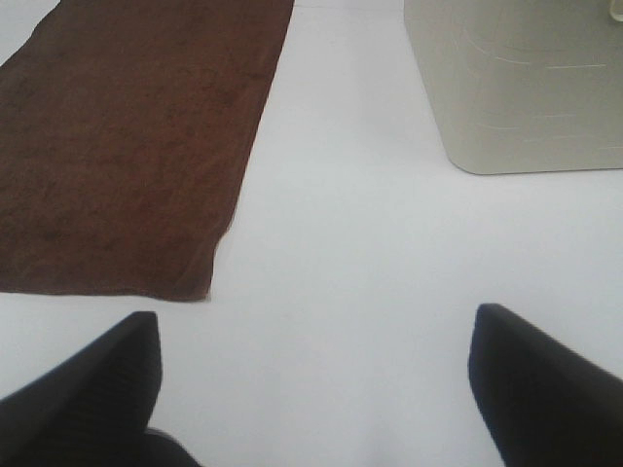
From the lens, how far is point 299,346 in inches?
14.37

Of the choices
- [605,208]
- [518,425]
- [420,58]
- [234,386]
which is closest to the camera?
[518,425]

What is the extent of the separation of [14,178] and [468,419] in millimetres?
445

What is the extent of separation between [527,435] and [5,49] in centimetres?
68.8

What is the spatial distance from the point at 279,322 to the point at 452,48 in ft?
0.882

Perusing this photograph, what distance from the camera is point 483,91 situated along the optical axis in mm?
375

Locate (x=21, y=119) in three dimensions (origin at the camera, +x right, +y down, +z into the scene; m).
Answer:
(-0.303, -0.102, 0.515)

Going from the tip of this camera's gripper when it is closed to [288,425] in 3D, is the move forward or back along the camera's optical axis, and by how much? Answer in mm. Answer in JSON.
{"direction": "forward", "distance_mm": 211}

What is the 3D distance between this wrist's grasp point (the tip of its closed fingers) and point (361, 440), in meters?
0.237

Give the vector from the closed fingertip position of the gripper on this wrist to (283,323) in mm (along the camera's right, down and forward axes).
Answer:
(-22, 51, 257)

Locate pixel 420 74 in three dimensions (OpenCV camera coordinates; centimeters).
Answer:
(12.6, -16.6, 56.9)

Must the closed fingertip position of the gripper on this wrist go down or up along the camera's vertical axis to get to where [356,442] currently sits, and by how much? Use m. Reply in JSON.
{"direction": "down", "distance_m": 0.117}

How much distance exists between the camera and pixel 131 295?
39.4cm

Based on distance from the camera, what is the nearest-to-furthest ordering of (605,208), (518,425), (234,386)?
(518,425) → (234,386) → (605,208)

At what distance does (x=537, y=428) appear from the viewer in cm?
9.1

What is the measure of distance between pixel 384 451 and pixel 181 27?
0.540m

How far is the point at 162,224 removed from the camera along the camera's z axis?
0.436 m

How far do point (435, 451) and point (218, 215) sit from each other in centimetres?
25.7

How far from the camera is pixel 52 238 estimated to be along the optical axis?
42.5 centimetres

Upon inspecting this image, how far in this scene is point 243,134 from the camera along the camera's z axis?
1.660 ft

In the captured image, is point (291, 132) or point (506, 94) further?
point (291, 132)

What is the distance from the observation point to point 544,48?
331mm

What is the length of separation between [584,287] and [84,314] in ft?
1.292

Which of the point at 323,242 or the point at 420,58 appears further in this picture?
the point at 420,58

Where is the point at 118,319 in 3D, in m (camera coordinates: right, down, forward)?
(-0.151, 0.080, 0.383)

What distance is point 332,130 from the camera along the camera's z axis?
0.511 m
